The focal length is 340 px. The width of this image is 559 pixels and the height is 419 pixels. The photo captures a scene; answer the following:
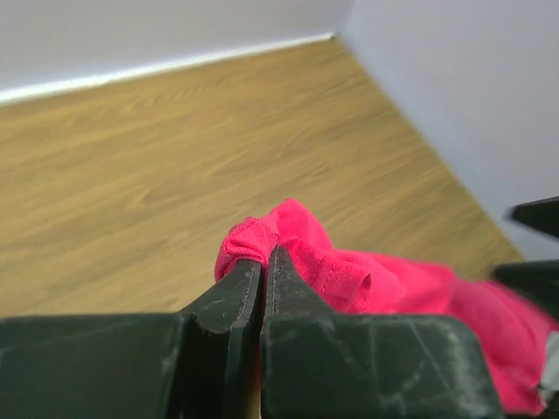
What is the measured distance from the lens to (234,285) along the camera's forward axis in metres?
0.10

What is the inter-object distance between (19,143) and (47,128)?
0.04m

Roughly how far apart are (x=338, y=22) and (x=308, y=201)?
487 mm

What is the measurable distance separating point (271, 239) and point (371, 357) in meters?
0.11

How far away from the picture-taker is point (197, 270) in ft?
1.51

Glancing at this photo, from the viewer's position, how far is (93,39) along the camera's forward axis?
523 mm

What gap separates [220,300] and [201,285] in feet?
1.25

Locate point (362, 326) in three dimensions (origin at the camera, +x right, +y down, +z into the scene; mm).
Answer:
(8, 11, 33)

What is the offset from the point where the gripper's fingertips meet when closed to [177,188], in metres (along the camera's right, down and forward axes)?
(-0.149, -0.054, 0.358)

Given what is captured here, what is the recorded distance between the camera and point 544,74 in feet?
1.74

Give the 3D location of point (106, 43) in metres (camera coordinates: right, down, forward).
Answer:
(-0.279, -0.273, 0.538)

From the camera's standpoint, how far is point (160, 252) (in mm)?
457

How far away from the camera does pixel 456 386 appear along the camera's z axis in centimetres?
2.9

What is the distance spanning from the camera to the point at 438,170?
26.20 inches

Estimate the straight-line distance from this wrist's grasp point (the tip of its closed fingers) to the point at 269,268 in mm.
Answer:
35

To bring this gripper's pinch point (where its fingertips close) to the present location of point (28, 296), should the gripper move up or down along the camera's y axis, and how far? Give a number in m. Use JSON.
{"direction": "down", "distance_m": 0.079}

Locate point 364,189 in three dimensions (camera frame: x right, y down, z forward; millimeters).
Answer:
(144, -43, 596)

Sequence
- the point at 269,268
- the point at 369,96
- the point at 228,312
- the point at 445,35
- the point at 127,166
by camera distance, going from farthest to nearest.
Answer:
the point at 369,96 → the point at 445,35 → the point at 127,166 → the point at 269,268 → the point at 228,312

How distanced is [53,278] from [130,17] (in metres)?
0.40

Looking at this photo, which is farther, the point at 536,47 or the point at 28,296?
the point at 536,47

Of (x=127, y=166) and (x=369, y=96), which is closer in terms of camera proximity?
(x=127, y=166)

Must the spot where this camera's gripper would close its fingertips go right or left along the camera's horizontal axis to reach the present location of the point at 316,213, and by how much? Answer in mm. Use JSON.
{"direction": "right", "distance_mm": 61}

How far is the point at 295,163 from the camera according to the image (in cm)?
58.4

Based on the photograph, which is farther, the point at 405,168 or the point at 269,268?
the point at 405,168

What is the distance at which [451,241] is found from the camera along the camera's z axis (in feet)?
1.94

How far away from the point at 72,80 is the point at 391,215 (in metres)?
0.57

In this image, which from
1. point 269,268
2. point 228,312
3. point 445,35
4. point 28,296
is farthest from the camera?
point 445,35
